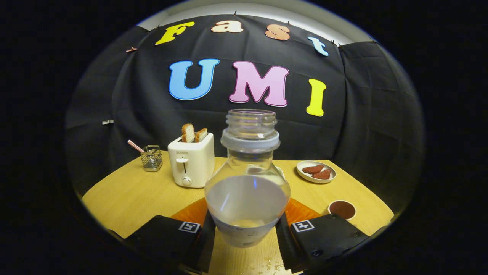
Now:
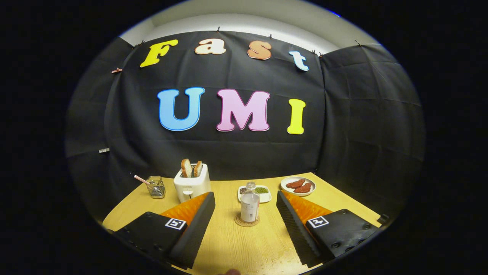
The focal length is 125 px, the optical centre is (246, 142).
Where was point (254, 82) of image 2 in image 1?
[272, 58]
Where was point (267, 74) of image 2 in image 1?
[286, 52]
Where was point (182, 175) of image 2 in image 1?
[181, 140]
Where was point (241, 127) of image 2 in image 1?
[257, 100]
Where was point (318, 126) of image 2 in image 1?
[338, 112]
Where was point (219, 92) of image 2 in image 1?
[235, 64]
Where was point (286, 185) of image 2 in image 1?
[302, 169]
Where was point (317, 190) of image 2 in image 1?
[337, 178]
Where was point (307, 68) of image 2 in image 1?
[327, 54]
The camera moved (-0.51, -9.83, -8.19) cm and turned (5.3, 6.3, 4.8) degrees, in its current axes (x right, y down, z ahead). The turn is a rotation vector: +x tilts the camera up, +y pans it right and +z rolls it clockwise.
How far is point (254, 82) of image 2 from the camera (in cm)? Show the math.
In image 1: (272, 58)
Lens distortion: too large to triangulate
Estimated depth ≈ 74.7 cm
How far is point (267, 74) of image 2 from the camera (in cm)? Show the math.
In image 1: (286, 52)
Lens distortion: too large to triangulate
Estimated depth ≈ 76.5 cm
